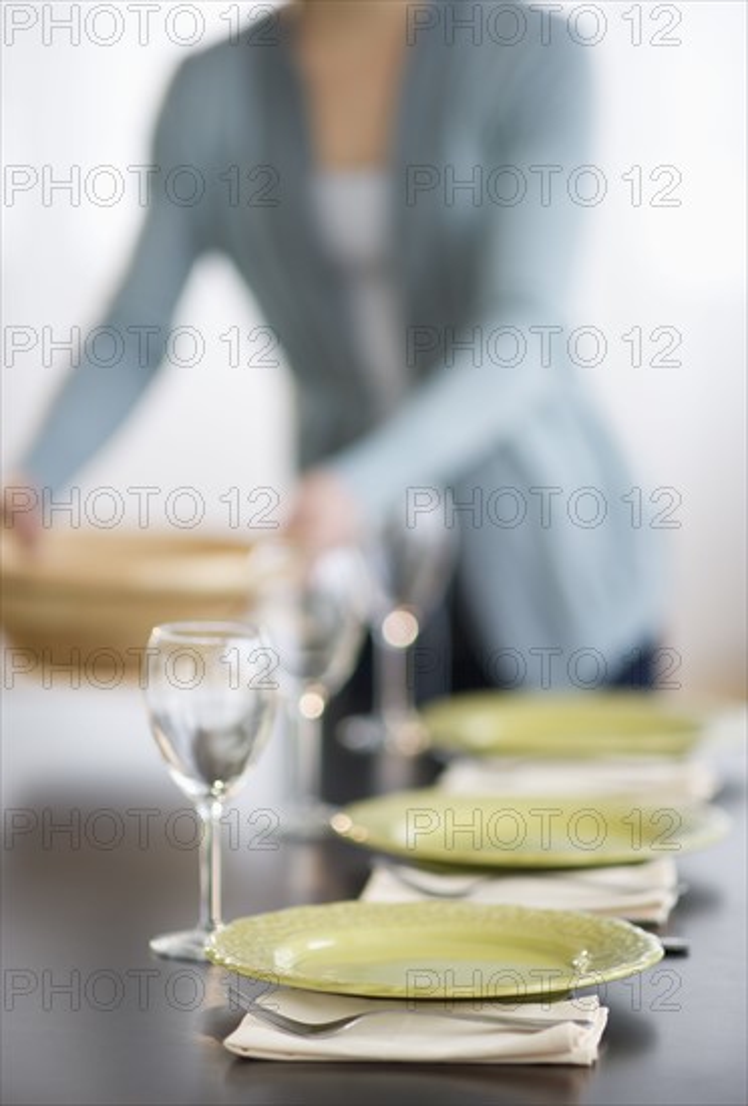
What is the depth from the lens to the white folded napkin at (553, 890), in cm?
198.0
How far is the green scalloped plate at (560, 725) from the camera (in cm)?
256.9
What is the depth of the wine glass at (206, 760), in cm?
187.4
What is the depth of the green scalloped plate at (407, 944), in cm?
179.0
